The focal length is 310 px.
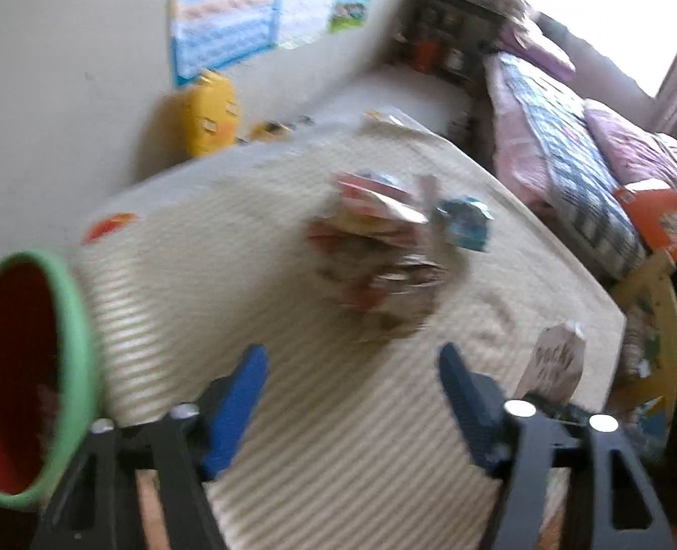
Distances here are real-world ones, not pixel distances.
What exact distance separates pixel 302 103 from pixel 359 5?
0.595 metres

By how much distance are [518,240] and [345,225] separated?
0.275 meters

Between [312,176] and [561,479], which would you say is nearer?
[561,479]

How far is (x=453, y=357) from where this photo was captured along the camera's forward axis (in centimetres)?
10.3

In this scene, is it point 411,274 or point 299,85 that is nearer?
point 411,274

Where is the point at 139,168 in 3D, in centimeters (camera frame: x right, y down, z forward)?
(-43.9, -22.9, 55.1)

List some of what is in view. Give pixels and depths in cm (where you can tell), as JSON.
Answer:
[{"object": "orange box", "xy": [663, 219]}, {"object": "yellow toy", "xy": [211, 113], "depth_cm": 58.7}, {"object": "wooden chair", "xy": [657, 303]}, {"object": "green-rimmed red bin", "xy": [16, 371]}]

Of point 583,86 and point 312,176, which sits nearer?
point 312,176

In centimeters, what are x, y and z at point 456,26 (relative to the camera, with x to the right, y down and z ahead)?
(86.6, -188.2, 166.5)

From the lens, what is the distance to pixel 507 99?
80.7 centimetres

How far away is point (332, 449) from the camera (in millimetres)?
195

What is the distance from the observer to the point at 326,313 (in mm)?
255

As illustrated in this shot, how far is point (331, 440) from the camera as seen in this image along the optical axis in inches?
7.84

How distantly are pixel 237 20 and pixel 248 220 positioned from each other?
2.126 ft

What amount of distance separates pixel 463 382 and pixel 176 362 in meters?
0.204

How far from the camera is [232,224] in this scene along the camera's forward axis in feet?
0.942

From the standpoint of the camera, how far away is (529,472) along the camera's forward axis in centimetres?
4.8

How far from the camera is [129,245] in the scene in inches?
9.81
